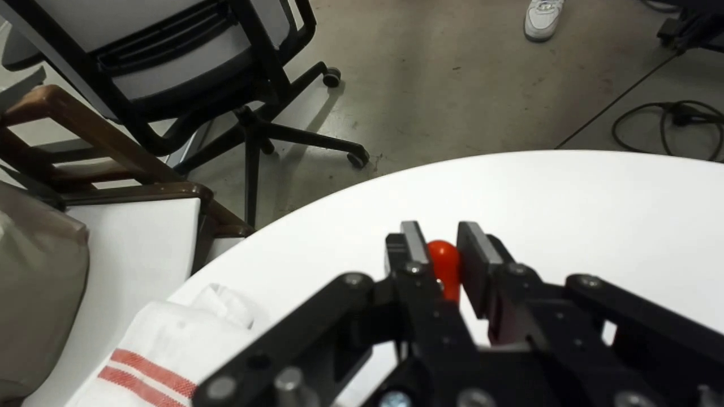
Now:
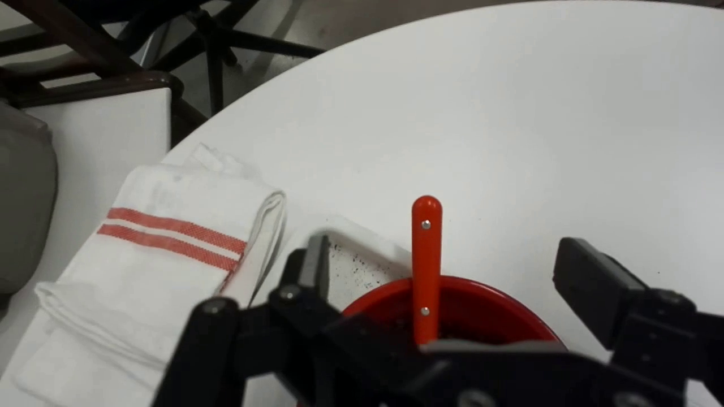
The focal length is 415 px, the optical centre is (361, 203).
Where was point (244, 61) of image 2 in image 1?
[280, 149]
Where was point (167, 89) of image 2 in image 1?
[197, 200]
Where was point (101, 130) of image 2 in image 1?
[133, 234]
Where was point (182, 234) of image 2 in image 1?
[177, 391]
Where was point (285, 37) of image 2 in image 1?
[319, 129]
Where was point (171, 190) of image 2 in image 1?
[174, 337]
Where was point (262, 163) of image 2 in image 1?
[269, 303]
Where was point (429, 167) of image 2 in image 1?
hidden
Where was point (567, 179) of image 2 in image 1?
hidden
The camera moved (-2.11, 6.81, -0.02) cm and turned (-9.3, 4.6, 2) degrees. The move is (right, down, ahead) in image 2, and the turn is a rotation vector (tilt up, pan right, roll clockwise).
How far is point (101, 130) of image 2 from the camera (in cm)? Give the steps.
Same point in image 1: (133, 234)
Lens distortion: small
Without the rotation = (133, 234) rotated by (9.3, -4.6, -2) degrees = (88, 175)
Parallax in y = 175 − 130 = 45 px
Pixels from centre = 175 − 203 = -28 px
Depth = (focal length × move down − pixels from centre × move ahead) ÷ parallax = (415 × 6.81 − (-28) × (-0.02)) ÷ 45 = (2826.15 − 0.56) ÷ 45 = 2825.59 ÷ 45 = 62.8 cm
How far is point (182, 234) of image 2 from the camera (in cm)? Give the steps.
Same point in image 1: (177, 391)
Lens distortion: small
Without the rotation = (177, 391) rotated by (9.3, -4.6, -2) degrees = (154, 327)
Parallax in y = 327 − 234 = 93 px
Pixels from centre = 327 − 203 = 124 px
Depth = (focal length × move down − pixels from centre × move ahead) ÷ parallax = (415 × 6.81 − 124 × (-0.02)) ÷ 93 = (2826.15 − (-2.48)) ÷ 93 = 2828.63 ÷ 93 = 30.4 cm
